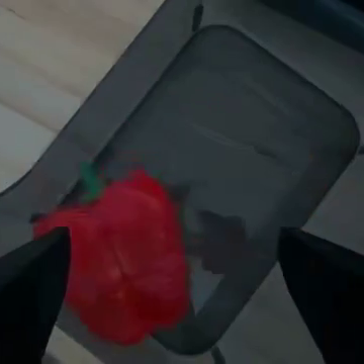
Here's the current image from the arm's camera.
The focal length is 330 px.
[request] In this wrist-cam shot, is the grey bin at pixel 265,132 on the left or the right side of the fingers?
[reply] right
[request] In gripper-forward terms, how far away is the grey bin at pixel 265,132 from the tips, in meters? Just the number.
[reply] 0.097
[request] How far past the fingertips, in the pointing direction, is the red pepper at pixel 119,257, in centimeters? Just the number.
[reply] 1.4
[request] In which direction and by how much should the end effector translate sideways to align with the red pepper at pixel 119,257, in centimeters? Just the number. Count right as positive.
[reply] -2.1
